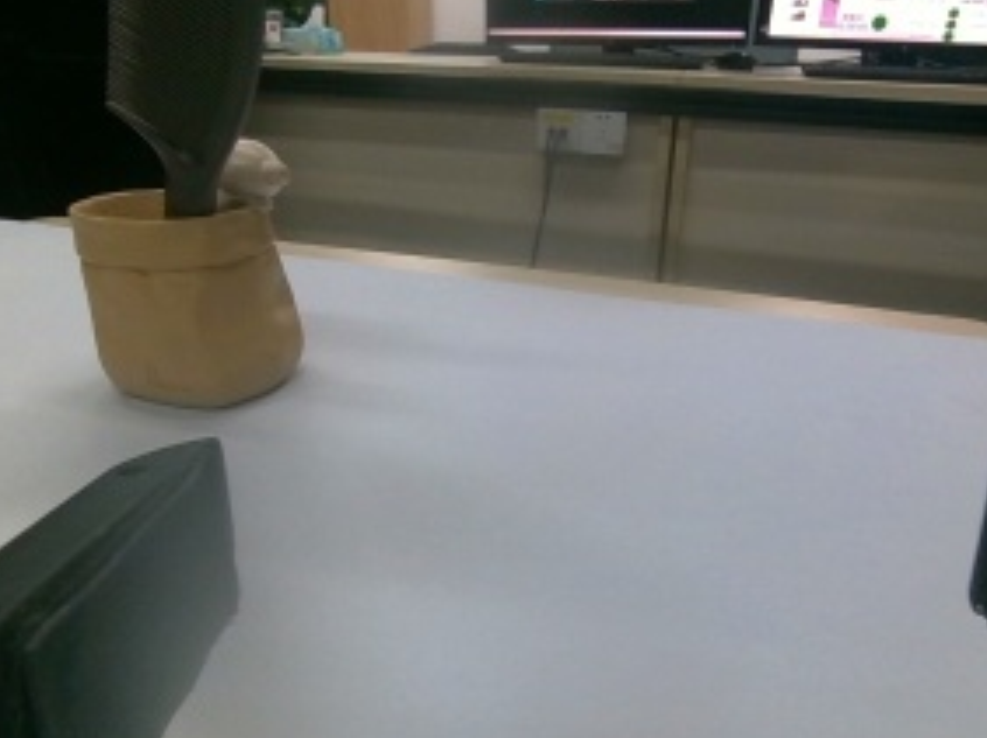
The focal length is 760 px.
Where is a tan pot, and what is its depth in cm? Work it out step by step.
Position in the image: (201, 337)
Opposite edges: (93, 315), (282, 276)
Span in pixels = sqrt((282 - 93)^2 + (315 - 276)^2) = 193 px
Physical span ≈ 7.6 cm
Depth = focal length * physical span / span in pixels = 760 * 7.6 / 193 = 29.9 cm
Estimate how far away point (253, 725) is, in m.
0.18
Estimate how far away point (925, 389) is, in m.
0.34
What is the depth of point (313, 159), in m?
1.68
